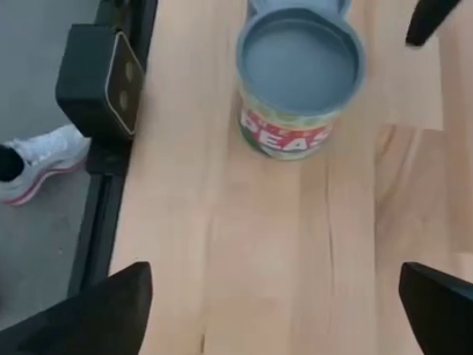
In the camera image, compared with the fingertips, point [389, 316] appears lower.
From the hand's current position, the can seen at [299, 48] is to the right.
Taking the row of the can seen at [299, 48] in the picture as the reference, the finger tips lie below it.
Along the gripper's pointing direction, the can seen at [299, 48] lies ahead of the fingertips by 114mm.
